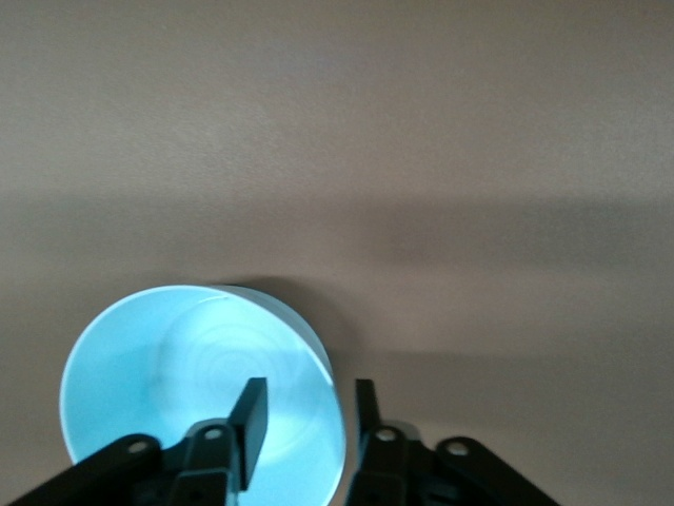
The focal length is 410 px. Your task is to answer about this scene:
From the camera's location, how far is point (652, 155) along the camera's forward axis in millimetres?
169

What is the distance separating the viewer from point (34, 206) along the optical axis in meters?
0.203

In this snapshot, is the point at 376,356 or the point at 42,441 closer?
the point at 376,356

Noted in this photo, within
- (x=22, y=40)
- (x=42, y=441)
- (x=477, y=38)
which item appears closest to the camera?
(x=477, y=38)

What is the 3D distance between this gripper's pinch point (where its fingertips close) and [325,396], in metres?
0.027

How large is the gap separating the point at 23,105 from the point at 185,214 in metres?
0.095

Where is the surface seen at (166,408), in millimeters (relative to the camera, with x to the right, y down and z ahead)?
(-82, 73, 192)

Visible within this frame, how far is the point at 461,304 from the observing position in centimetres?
18.8

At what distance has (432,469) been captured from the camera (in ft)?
0.356

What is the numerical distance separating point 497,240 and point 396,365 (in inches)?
2.94

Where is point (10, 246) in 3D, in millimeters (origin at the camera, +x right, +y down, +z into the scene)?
(-170, -4, 208)

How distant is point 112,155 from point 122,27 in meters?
0.058

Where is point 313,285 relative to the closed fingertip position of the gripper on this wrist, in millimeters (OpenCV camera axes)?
(-2, -45, 30)

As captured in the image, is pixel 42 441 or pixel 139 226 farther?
pixel 42 441

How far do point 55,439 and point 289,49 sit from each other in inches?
9.47

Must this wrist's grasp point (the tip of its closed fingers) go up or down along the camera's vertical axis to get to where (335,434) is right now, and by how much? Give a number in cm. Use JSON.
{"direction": "down", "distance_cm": 2.1}

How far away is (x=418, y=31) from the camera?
171mm

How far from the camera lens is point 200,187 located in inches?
7.54

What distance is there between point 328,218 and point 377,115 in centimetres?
5.1

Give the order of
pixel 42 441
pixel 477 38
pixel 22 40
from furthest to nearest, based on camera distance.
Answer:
pixel 42 441, pixel 22 40, pixel 477 38

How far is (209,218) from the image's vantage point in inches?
7.61

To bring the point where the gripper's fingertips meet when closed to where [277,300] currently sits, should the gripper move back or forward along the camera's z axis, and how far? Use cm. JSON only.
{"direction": "forward", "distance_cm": 3.0}

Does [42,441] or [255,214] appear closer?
[255,214]

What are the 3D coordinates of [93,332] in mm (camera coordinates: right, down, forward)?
(-94, 30, 153)

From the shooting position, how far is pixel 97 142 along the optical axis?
0.194 meters

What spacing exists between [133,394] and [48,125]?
134 mm

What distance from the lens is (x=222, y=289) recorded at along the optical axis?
0.158m
